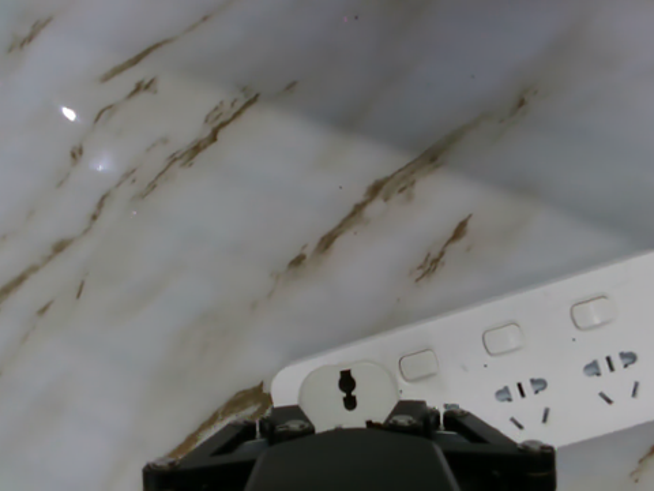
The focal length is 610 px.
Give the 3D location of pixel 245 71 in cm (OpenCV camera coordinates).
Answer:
(-4.5, -9.7, 34.9)

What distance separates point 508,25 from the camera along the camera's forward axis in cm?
32.5

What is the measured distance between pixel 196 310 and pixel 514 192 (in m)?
0.185

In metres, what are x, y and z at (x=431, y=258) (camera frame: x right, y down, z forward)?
(0.056, 0.007, 0.327)

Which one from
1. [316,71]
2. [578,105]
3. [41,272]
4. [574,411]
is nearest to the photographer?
[574,411]

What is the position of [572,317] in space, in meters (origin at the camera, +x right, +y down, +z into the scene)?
(0.116, 0.034, 0.285)

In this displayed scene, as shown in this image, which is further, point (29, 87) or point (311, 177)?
point (29, 87)

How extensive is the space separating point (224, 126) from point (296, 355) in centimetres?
13.4

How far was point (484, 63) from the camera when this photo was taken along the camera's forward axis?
0.326 metres

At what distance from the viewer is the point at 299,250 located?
339 mm

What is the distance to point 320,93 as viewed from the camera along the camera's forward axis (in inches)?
13.42

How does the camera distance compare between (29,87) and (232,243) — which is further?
(29,87)

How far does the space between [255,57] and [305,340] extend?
0.159 meters

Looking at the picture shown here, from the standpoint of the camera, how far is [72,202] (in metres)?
0.363

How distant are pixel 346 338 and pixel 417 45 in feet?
0.534

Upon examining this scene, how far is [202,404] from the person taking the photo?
0.345 metres

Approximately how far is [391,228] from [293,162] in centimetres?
6.6

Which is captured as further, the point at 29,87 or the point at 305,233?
the point at 29,87

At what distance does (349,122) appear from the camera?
0.337 meters

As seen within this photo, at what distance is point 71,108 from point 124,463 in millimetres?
205

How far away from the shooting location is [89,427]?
1.168ft

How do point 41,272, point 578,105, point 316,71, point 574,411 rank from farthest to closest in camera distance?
1. point 41,272
2. point 316,71
3. point 578,105
4. point 574,411

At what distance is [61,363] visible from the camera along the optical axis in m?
0.361
